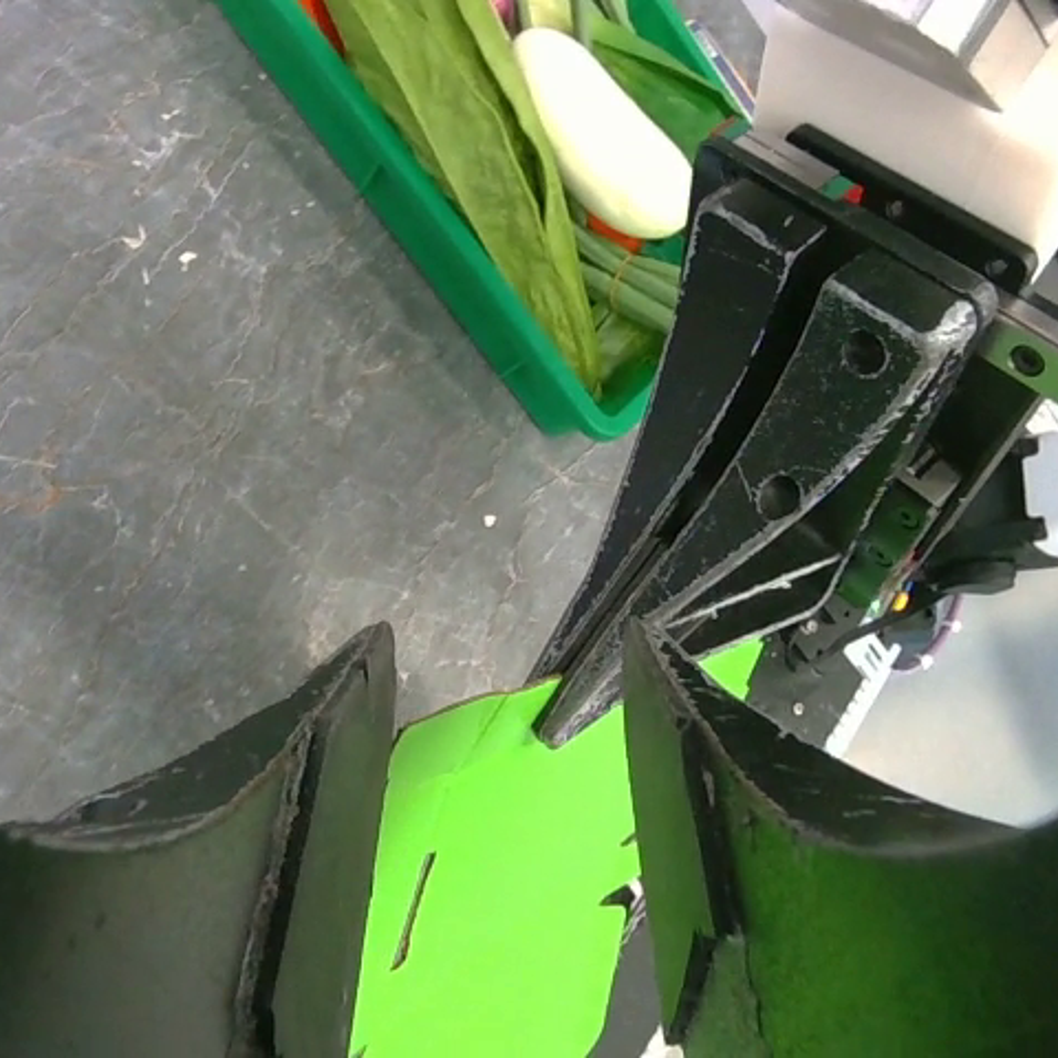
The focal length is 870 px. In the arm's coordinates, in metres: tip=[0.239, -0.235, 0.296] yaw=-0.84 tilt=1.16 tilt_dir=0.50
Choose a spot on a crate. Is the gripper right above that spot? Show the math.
Crate: at (287, 42)
Spot straight below the gripper: (230, 703)
Offset right in the picture ≈ -0.003 m
Offset up in the picture ≈ 0.320 m
Picture right, in the arm's axes = (cos(yaw), sin(yaw)) = (cos(-0.84), sin(-0.84)) = (0.667, -0.745)
Picture up, in the arm's axes = (-sin(yaw), cos(yaw)) = (0.745, 0.667)
Move = offset right × picture right + offset up × picture up = -0.003 × (0.667, -0.745) + 0.320 × (0.745, 0.667) = (0.236, 0.216) m
Goal = tip + move = (0.239, -0.235) + (0.236, 0.216) = (0.475, -0.019) m
Distance to move = √(0.236² + 0.216²) = 0.320 m
Lined up (within 0.02 m)? 0.320 ≥ 0.02, so no
